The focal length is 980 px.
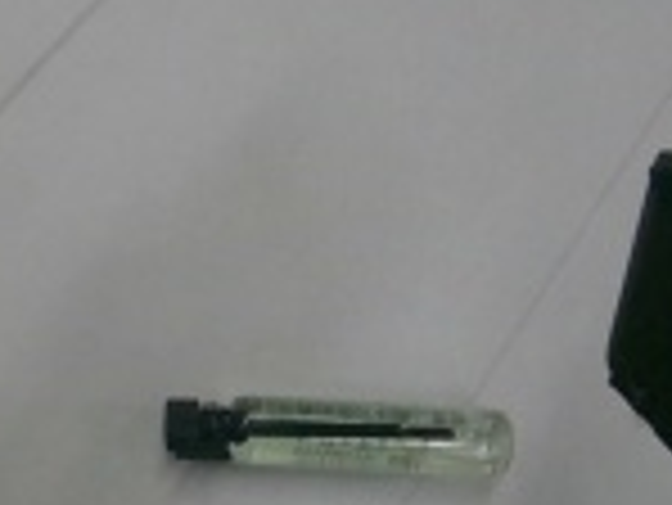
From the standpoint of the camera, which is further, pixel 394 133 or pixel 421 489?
pixel 394 133

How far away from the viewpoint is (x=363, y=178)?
0.17 metres

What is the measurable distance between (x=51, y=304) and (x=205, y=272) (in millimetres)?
26

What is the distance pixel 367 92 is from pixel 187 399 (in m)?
0.07

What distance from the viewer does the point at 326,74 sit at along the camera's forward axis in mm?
181

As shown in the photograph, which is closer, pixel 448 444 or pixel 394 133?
pixel 448 444

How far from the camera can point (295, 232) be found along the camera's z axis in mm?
168

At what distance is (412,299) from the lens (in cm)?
16.9

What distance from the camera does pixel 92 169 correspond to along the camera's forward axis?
0.16 m

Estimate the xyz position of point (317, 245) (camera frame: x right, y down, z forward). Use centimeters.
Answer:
(-0.4, -0.1, 16.8)

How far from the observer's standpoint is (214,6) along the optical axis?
0.18m

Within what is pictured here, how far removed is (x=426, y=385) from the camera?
164 millimetres

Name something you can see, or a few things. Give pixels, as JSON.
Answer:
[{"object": "small clear vial", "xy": [340, 439]}]

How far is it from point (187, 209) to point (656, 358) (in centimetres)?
8.8

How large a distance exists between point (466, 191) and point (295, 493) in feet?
0.20

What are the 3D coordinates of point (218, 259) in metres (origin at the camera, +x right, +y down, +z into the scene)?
(-0.020, 0.001, 0.163)

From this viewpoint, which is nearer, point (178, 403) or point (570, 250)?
point (178, 403)

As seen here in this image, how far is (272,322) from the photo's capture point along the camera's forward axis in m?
0.16
